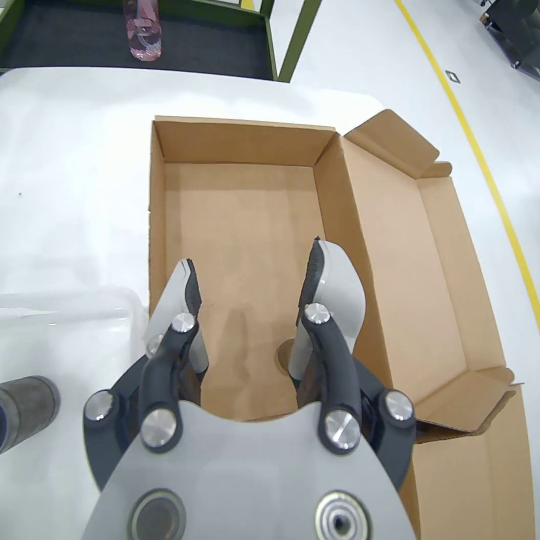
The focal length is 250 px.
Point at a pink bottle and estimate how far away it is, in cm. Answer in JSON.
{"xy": [141, 14], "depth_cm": 50.5}
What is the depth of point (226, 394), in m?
0.254
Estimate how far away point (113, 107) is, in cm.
31.7
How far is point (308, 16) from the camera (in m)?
0.395
